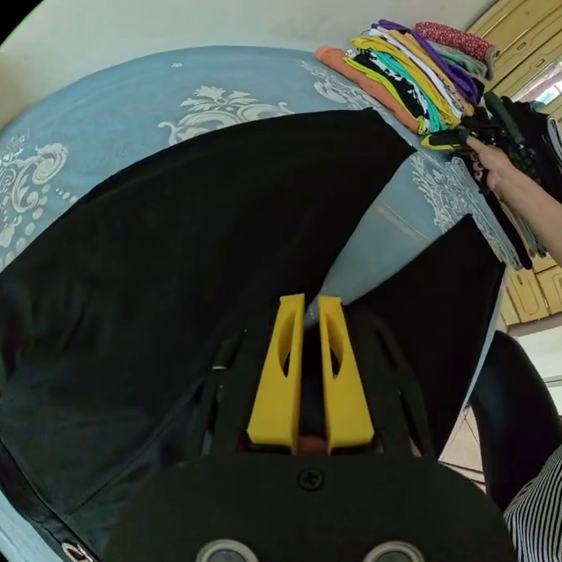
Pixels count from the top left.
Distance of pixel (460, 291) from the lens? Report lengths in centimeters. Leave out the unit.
30.0
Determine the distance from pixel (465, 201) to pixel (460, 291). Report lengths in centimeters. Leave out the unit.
32.6
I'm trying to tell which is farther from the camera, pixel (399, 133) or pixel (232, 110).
pixel (399, 133)
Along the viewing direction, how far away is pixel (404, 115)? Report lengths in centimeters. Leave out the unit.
48.1
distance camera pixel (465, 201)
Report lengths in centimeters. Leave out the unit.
45.1
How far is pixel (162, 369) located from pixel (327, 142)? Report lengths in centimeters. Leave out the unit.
38.3
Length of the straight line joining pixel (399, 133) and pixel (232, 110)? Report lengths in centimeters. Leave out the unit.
40.8
